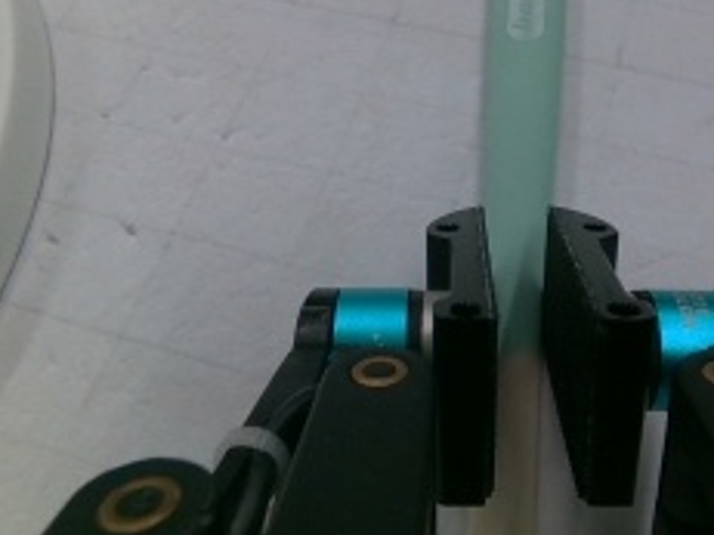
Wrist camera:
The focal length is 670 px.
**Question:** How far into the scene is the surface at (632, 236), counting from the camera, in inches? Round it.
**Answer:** Looks like 4 in.

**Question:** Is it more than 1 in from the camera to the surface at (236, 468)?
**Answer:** Yes

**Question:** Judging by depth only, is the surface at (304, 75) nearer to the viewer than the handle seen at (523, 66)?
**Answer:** No

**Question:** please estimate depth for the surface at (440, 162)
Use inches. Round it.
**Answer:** The camera is 5 in from the surface at (440, 162).

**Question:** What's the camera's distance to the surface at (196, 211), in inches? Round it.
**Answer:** 5 in from the camera.

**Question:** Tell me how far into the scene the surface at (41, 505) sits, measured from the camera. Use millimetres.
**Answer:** Roughly 105 mm from the viewpoint.

